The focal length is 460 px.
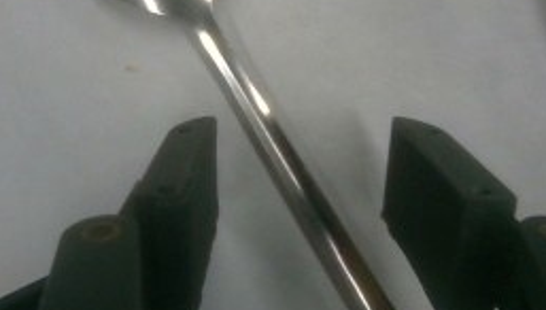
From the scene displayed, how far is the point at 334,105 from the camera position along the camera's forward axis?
11.9cm

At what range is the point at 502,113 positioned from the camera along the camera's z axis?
0.123 m

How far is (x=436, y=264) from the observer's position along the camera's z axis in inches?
3.08

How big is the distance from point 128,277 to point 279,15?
3.11 inches

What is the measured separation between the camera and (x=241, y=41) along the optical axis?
0.115m

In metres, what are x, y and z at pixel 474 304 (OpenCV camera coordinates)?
(0.031, 0.023, 0.074)

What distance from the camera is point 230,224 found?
0.392ft

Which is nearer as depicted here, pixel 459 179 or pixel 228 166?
pixel 459 179

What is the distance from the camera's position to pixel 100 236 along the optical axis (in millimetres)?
65

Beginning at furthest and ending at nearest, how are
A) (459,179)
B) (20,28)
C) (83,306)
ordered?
(20,28), (459,179), (83,306)

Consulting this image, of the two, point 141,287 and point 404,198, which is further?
point 404,198

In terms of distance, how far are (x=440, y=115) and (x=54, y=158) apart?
0.099m

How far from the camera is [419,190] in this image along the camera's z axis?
0.083m

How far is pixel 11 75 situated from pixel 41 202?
0.107ft

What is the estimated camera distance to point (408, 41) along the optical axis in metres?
0.119

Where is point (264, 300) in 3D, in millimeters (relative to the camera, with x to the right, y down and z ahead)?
(-2, 37, 122)

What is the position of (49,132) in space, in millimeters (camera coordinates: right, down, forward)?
(-56, -6, 114)

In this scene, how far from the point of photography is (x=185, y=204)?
7.0cm

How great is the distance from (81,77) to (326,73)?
0.062 meters

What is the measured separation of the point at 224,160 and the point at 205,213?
36 mm

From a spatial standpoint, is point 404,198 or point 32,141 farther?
point 32,141

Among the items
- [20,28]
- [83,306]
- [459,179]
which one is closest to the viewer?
[83,306]
